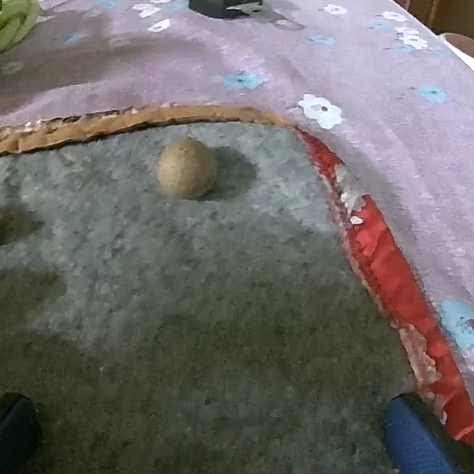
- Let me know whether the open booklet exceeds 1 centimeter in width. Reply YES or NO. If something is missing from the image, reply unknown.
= unknown
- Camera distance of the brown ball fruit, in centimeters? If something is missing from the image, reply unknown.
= 15
